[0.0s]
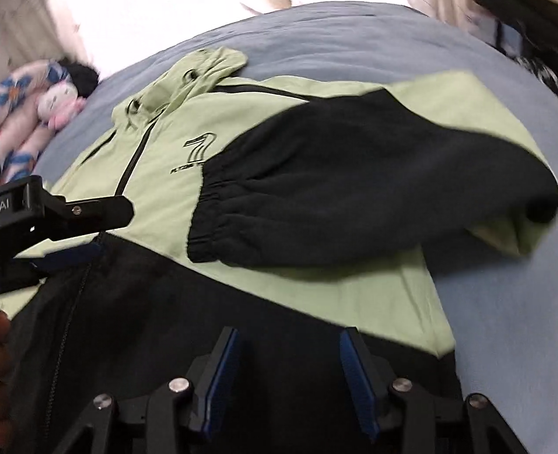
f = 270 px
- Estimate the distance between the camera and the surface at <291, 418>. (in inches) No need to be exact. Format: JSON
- {"answer_in": 4}
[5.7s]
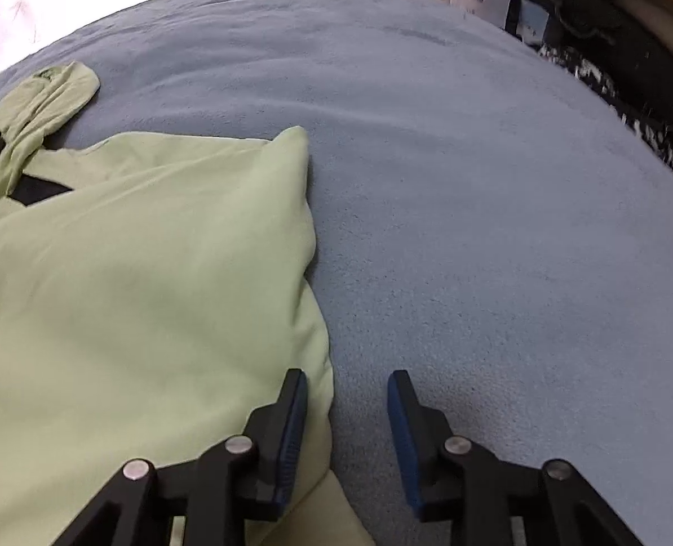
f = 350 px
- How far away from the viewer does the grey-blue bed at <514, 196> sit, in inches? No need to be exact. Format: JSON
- {"answer_in": 7}
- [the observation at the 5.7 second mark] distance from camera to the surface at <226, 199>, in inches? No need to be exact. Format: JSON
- {"answer_in": 6}
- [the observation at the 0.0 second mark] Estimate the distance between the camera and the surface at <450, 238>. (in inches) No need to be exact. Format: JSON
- {"answer_in": 6}
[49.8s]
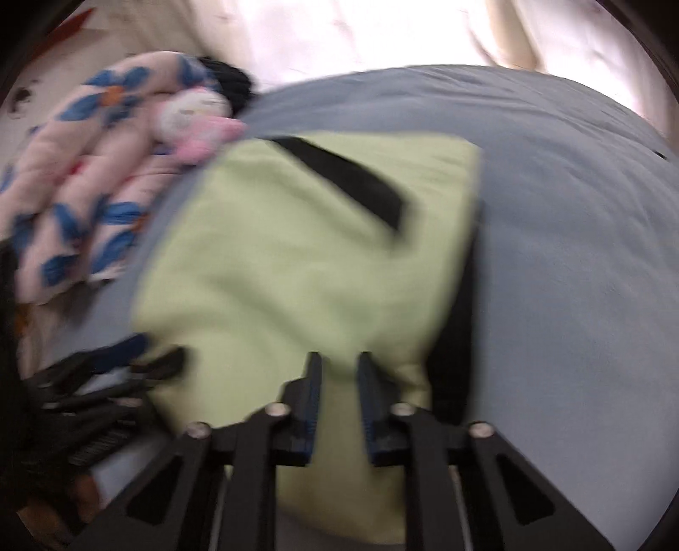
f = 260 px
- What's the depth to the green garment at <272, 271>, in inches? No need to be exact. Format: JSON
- {"answer_in": 6}
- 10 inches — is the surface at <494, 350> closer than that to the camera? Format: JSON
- {"answer": true}
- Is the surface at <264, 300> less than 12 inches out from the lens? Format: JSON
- {"answer": true}
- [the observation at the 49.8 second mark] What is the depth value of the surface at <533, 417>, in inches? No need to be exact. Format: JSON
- {"answer_in": 4}
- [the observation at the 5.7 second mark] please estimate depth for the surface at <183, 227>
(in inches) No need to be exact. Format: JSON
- {"answer_in": 5}
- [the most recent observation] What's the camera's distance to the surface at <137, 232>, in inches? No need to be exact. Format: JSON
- {"answer_in": 15}
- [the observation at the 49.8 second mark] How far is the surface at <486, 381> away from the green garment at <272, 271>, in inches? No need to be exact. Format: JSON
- {"answer_in": 5}
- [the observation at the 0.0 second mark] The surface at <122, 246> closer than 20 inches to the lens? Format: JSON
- {"answer": true}
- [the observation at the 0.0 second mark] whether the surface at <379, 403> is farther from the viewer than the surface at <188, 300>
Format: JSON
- {"answer": false}
